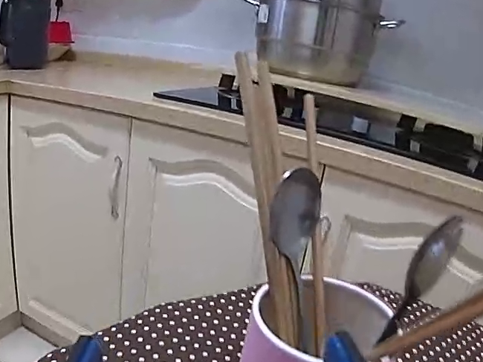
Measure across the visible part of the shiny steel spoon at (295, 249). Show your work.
Real size ≈ 7.9 cm
Edges: (295, 169), (295, 317)
Size in pixels = 317 - 169 = 148 px
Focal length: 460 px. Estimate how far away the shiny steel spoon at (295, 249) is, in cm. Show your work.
Distance from the camera = focal length × real size / size in pixels = 460 × 7.9 / 148 = 24.6 cm
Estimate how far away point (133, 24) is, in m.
1.46
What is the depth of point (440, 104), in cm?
108.8
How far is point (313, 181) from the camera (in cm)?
24.7
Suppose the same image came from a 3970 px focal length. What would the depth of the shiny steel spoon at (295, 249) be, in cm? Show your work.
Distance from the camera = focal length × real size / size in pixels = 3970 × 7.9 / 148 = 211.9 cm
